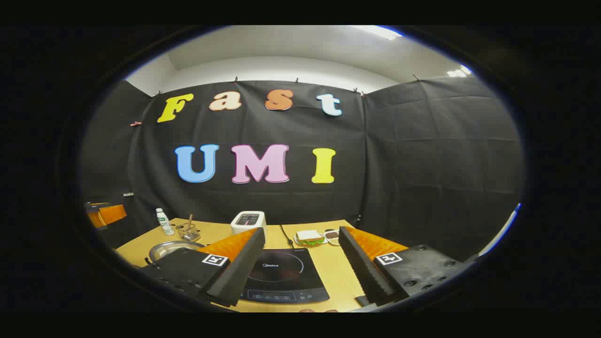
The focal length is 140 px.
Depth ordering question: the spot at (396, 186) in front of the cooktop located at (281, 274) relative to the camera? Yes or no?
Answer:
No.
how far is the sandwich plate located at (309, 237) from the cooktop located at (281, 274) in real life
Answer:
25.8 centimeters.
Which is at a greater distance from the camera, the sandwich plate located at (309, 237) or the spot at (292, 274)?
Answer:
The sandwich plate located at (309, 237).
